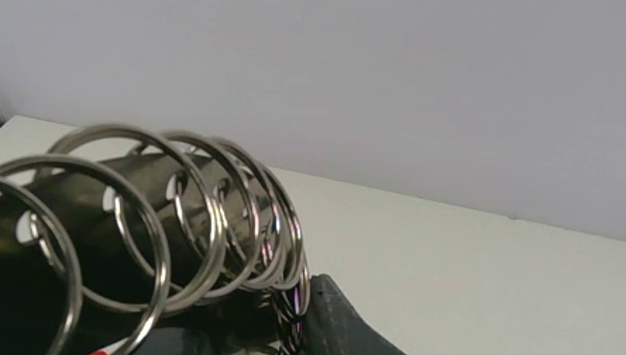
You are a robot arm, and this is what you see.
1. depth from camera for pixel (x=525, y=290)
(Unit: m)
0.624 metres.
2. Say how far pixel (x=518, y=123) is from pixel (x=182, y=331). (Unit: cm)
57.7 centimetres.
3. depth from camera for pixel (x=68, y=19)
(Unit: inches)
28.5 inches.
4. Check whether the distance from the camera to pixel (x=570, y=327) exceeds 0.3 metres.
Yes.
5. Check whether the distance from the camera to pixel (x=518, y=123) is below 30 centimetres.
No.
